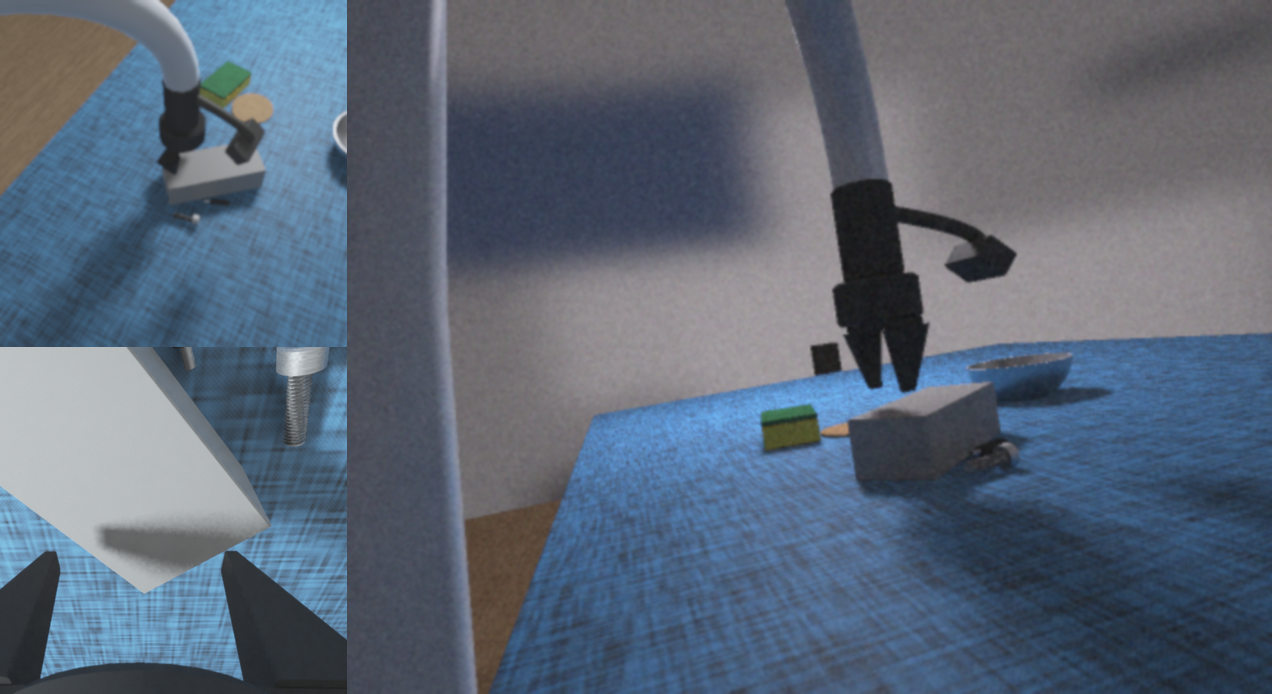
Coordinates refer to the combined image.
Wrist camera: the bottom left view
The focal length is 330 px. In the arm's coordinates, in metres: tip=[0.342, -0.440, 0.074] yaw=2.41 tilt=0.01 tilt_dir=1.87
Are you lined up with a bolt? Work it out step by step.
Bolt: at (298, 386)
Where the gripper would land: (139, 531)
Error right in the picture ≈ 0.068 m
Error up in the picture ≈ 0.047 m
Picture right, in the arm's axes = (cos(yaw), sin(yaw)) = (cos(2.41), sin(2.41)) = (-0.744, 0.668)
Picture up, in the arm's axes = (-sin(yaw), cos(yaw)) = (-0.668, -0.744)
Move = error right · picture right + error up · picture up = 0.068 · (-0.744, 0.668) + 0.047 · (-0.668, -0.744) = (-0.082, 0.010) m
Target = tip + move = (0.342, -0.440) + (-0.082, 0.010) = (0.260, -0.430) m
Length of the move = √((-0.082)² + 0.010²) = 0.083 m
Lined up (within 0.02 m)? 0.083 ≥ 0.02, so no
